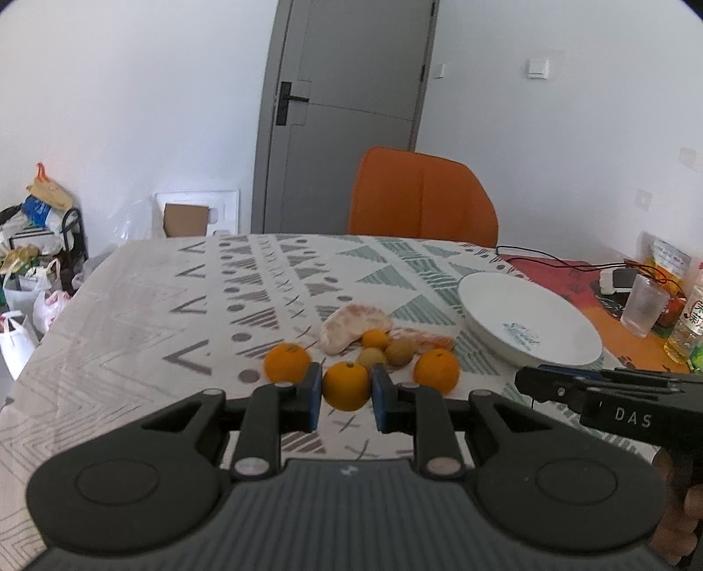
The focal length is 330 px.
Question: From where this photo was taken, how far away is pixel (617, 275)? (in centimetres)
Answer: 55.6 cm.

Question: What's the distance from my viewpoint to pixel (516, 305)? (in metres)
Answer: 0.415 m.

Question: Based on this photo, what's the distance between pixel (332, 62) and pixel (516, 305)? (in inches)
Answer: 61.6 in.

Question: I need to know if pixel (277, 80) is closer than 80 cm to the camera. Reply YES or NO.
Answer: NO.

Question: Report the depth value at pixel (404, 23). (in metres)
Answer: 1.330 m.

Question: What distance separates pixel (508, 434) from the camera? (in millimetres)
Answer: 67 mm.

